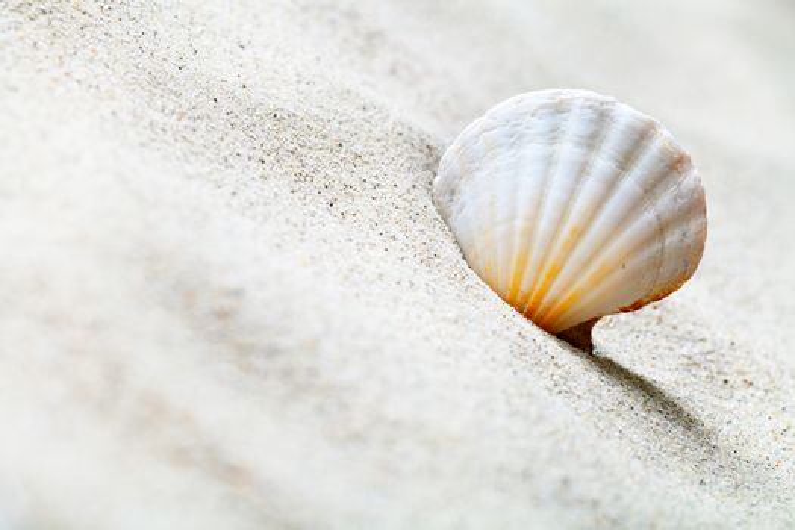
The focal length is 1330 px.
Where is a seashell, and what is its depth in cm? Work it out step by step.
Position in the image: (573, 208)
Edges: (442, 159), (700, 256)
Size in pixels = sqrt((700 - 442)**2 + (256 - 159)**2) = 276 px
True size ~ 4.0 cm
Distance from the camera = focal length * true size / size in pixels = 1330 * 4.0 / 276 = 19.3 cm
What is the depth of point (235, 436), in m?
0.147
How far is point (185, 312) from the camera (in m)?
0.154
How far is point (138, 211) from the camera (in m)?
0.159
